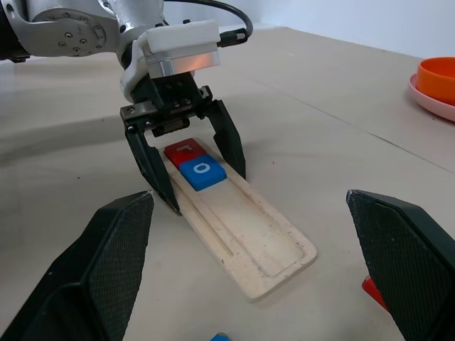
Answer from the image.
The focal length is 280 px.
The blue tile at <202, 172> has a width of 34 millimetres.
The vector from the red tile at <183, 150> to the blue tile at <202, 172> has a length of 40 millimetres.
The red tile at <183, 150> appears at a camera distance of 277 millimetres.
